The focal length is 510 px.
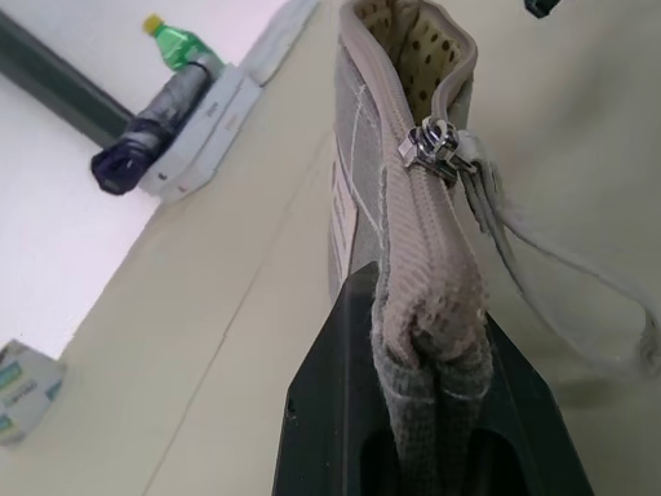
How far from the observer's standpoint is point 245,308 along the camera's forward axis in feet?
1.03

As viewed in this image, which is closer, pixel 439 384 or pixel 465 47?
pixel 439 384

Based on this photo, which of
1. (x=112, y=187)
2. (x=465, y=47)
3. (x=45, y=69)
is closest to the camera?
(x=465, y=47)

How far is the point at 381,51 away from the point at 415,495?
92 mm

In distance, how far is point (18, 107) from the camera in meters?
0.84

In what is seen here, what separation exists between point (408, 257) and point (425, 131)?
0.03 metres

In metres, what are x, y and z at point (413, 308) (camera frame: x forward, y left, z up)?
(0.057, -0.009, -0.007)

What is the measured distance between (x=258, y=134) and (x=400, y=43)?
40.1cm

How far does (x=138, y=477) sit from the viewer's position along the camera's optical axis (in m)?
0.29

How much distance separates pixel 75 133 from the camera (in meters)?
0.88

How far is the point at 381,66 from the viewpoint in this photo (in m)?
0.11

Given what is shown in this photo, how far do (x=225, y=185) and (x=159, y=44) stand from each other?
9.84 inches

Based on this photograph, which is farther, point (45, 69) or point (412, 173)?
point (45, 69)

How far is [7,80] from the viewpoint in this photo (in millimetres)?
810

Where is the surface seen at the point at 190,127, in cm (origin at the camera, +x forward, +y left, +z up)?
(56.0, 15.3, 13.2)

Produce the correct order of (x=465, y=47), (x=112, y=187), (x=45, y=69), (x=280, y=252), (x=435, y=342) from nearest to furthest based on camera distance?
(x=435, y=342) → (x=465, y=47) → (x=280, y=252) → (x=112, y=187) → (x=45, y=69)

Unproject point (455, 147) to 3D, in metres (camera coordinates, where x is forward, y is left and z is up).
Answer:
(0.077, -0.019, 0.015)

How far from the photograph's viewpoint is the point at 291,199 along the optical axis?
0.36 meters

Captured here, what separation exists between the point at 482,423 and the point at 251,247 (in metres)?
0.31

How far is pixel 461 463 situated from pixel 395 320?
0.02 metres

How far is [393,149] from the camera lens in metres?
0.08

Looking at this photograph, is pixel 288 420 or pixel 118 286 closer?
pixel 288 420

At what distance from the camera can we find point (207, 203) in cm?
51.5
